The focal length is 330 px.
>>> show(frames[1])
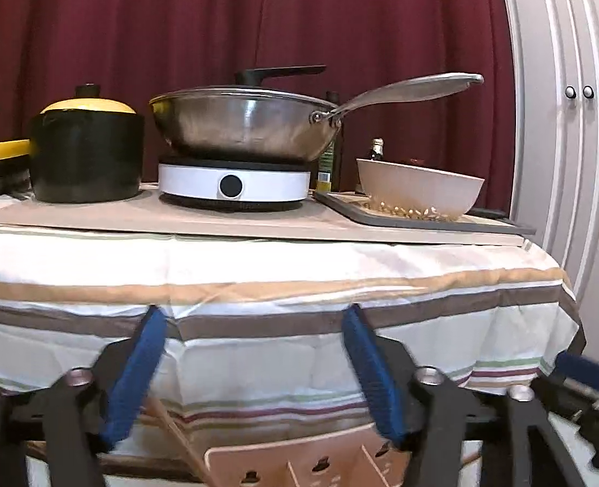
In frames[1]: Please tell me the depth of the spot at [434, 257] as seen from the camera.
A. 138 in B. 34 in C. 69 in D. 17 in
D
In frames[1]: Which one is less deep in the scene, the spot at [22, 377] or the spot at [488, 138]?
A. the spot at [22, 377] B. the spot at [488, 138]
A
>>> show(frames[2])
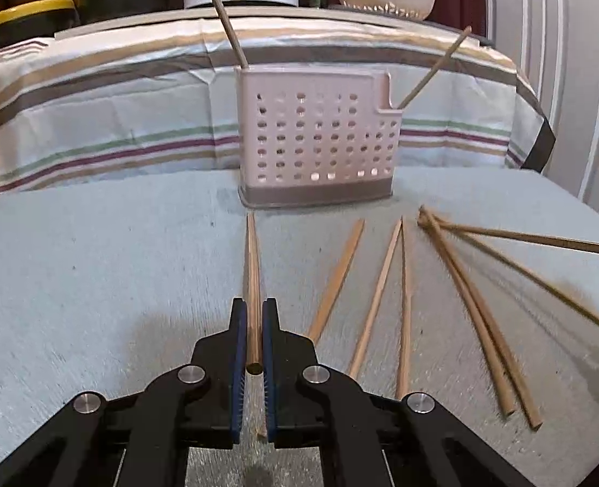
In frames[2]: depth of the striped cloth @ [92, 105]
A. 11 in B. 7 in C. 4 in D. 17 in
D
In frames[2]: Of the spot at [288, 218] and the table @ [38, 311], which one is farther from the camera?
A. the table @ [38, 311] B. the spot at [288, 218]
B
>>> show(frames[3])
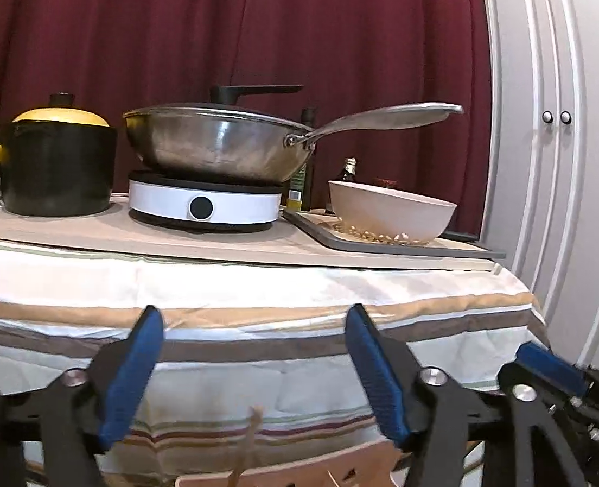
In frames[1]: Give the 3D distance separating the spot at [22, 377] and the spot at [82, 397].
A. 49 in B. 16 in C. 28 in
B
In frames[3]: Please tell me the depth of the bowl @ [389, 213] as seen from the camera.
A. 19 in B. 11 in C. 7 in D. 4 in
A
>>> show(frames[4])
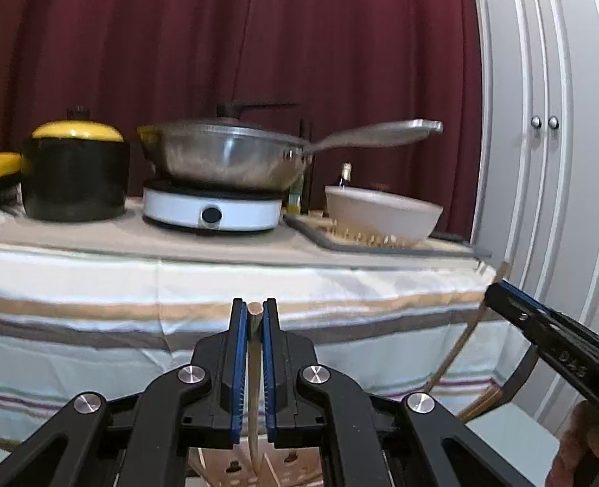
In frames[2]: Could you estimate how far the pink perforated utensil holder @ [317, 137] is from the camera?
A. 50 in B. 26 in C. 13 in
C
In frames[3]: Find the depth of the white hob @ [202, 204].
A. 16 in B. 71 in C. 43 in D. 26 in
A
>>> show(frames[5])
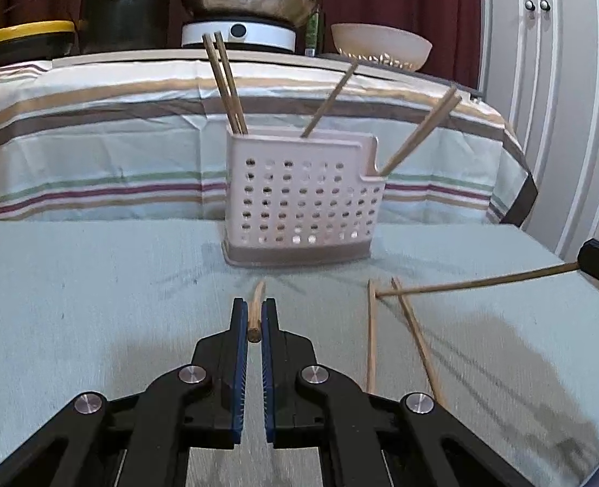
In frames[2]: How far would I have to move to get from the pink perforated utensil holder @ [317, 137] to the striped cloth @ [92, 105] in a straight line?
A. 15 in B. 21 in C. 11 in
A
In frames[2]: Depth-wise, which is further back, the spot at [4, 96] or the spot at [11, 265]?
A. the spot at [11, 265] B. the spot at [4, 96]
B
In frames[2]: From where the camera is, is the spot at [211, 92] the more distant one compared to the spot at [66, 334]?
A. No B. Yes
B
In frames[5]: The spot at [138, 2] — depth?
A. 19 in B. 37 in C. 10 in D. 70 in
A
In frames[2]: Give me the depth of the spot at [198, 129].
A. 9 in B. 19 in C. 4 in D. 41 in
B
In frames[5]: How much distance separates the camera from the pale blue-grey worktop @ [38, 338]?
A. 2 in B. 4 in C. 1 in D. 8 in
D
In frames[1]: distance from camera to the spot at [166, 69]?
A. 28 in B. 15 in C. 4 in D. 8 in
A
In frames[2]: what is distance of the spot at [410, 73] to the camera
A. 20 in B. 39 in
A
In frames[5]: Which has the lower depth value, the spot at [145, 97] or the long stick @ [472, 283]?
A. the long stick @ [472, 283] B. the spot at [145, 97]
A
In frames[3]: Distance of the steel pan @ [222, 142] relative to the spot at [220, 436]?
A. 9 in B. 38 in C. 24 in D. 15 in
D
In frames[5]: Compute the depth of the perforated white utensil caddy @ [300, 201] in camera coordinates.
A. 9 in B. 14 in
B
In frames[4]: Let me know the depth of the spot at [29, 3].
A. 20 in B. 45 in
A
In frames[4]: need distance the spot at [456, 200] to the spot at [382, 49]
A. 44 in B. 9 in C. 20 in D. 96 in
C
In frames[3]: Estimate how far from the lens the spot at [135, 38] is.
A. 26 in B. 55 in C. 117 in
A
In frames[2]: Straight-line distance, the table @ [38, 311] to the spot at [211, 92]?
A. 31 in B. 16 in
B
